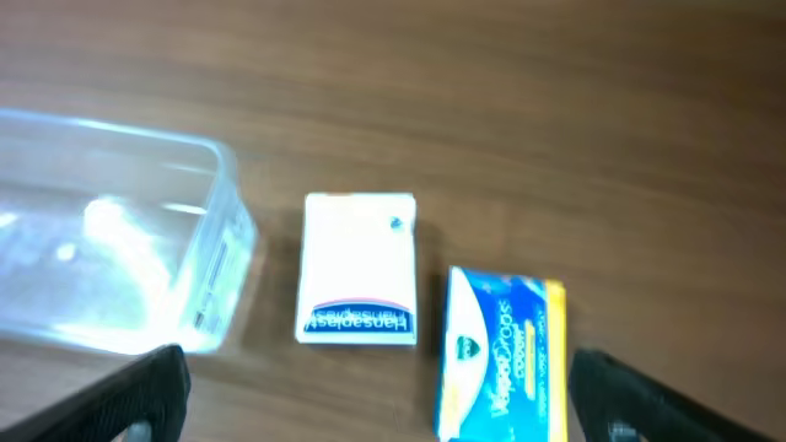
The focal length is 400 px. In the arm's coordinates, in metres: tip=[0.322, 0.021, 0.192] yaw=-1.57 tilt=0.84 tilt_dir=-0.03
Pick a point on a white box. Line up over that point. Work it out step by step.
White box: at (357, 267)
Where the gripper would land: (380, 383)
Gap right in the picture ≈ -0.017 m
Gap up in the picture ≈ 0.075 m
Picture right, in the arm's axes = (cos(yaw), sin(yaw)) = (cos(-1.57), sin(-1.57)) = (0.001, -1.000)
Picture up, in the arm's axes = (-sin(yaw), cos(yaw)) = (1.000, 0.001)
Move = gap right · picture right + gap up · picture up = -0.017 · (0.001, -1.000) + 0.075 · (1.000, 0.001) = (0.075, 0.017) m
Target = tip + move = (0.322, 0.021) + (0.075, 0.017) = (0.397, 0.038) m
Length of the move = √(0.075² + 0.017²) = 0.077 m
Already lined up (within 0.02 m)? 0.077 ≥ 0.02, so no
